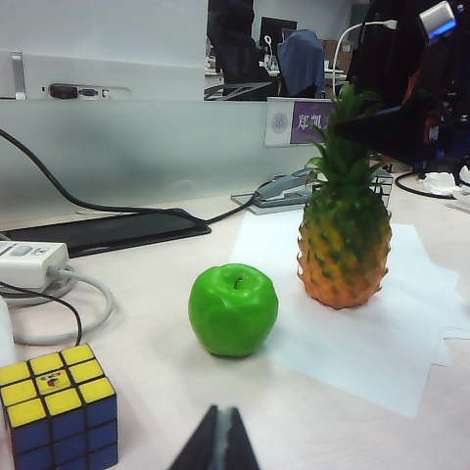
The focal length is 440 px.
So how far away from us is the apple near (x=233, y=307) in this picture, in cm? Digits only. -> 36.2
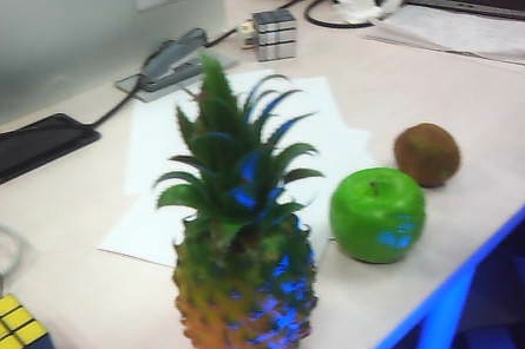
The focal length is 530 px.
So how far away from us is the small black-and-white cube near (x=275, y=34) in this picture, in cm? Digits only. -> 83.0
